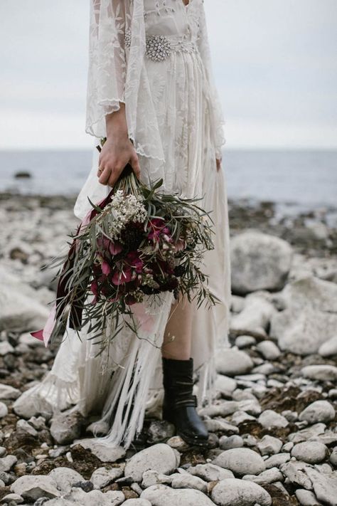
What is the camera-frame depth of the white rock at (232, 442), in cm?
235.9
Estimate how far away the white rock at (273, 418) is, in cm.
258.0
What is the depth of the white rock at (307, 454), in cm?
218.8
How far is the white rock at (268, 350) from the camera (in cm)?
361.9
